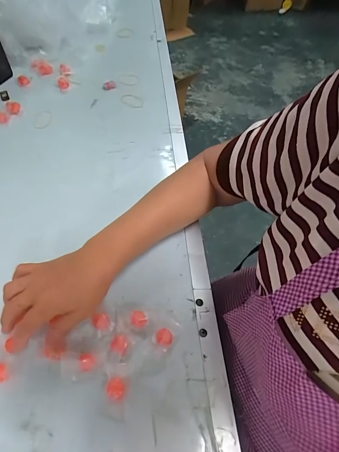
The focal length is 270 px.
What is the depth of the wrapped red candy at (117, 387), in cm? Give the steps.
Opposite edges: (119, 362), (115, 417)
Physical size ~ 6.2 cm
Size in pixels = sqrt((119 - 115)**2 + (417 - 362)**2) = 55 px
Depth = focal length * physical size / size in pixels = 270 * 6.2 / 55 = 30.4 cm
